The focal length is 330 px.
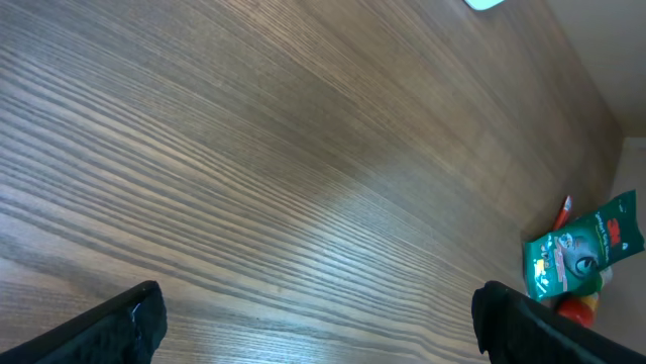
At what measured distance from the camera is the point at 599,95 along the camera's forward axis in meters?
0.752

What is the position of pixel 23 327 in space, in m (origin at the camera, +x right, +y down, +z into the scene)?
(-0.220, 0.105, 0.238)

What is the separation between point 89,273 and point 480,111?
0.537 meters

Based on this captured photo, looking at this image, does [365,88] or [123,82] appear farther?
[365,88]

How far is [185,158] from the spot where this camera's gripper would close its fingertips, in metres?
0.234

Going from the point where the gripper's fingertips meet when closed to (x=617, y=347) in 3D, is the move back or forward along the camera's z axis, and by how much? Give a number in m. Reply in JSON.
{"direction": "back", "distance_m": 0.036}

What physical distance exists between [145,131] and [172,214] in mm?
73

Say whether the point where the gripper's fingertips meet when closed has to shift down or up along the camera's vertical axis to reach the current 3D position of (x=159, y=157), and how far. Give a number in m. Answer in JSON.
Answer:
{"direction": "up", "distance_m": 0.056}

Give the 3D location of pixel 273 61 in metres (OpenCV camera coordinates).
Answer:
(-0.050, -0.121, 0.325)

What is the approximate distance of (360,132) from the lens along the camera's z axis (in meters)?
0.390

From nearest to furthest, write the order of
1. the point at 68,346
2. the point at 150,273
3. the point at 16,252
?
the point at 68,346
the point at 16,252
the point at 150,273

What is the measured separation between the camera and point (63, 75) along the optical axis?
0.783ft

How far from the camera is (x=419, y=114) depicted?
44.0 centimetres

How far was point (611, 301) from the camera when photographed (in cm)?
76.8

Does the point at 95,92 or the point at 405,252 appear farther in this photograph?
the point at 405,252

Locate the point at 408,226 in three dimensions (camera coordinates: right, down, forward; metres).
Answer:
(0.115, 0.059, 0.446)

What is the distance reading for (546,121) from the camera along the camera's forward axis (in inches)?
24.75

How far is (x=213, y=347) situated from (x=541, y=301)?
0.651m

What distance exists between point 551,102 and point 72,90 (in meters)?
0.748

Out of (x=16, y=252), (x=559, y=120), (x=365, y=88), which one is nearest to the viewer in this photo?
(x=16, y=252)

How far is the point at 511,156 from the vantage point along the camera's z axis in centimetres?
57.0

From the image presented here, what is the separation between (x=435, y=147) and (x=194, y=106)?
0.323 meters

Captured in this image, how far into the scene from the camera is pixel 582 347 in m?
0.060

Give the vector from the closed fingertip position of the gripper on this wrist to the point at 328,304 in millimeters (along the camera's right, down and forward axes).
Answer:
(7, 109, 289)

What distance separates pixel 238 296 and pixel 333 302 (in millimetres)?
119

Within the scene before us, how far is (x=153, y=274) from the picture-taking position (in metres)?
0.281

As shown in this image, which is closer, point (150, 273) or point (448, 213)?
point (150, 273)
